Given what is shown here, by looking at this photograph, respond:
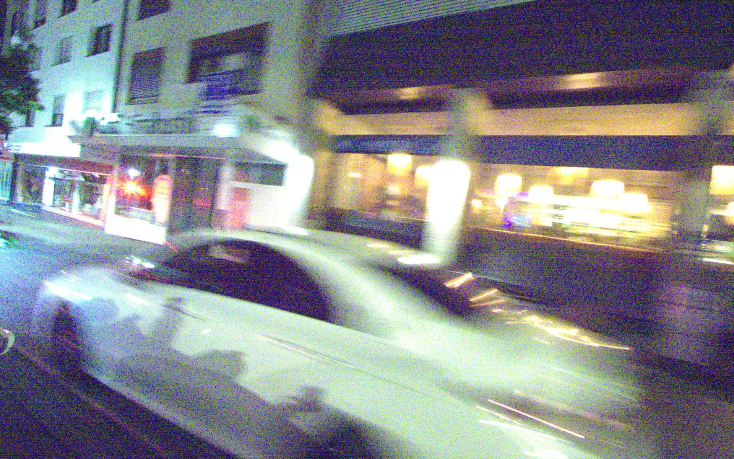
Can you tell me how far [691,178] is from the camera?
5.23 meters

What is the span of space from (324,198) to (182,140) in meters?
3.76

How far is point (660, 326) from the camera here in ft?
18.0

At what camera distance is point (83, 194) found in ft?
57.4

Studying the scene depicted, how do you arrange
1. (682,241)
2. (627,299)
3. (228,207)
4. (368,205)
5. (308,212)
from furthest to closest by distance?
(368,205) → (228,207) → (308,212) → (627,299) → (682,241)

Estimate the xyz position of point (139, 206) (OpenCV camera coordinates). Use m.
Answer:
(-8.64, -1.22, 14.22)

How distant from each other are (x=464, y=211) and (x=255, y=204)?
5.68 metres

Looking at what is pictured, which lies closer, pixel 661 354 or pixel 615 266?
pixel 661 354

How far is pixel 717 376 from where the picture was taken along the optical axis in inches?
197

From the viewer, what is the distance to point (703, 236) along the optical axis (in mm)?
4901

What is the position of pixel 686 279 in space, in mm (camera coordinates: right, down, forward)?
(4165, 496, 4951)

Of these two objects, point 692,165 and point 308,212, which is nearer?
point 692,165

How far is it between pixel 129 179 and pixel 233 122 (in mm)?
12312

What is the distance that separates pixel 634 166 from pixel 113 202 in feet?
54.4

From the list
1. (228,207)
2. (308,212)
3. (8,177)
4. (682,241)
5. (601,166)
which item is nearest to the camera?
(682,241)

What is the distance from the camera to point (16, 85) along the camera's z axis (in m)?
11.7

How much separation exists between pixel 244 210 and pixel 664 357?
9621 mm

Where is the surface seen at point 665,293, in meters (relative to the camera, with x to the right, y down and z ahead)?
(4.36, 0.76, 5.55)

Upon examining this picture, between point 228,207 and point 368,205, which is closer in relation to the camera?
point 228,207

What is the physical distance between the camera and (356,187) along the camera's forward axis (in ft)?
30.8

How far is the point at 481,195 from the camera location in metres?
8.02

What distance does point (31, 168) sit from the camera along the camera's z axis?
73.2 feet

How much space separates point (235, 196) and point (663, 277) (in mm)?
9882
